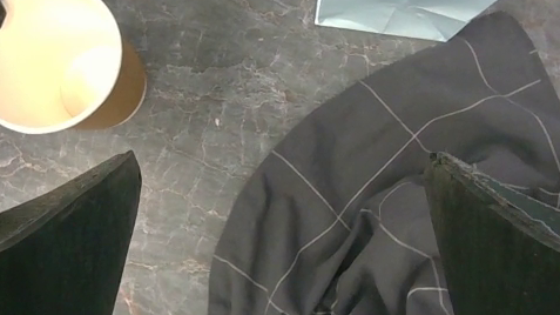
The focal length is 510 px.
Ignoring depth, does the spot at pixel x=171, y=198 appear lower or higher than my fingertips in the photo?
lower
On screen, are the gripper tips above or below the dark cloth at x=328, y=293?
above
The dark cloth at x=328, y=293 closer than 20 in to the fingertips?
yes
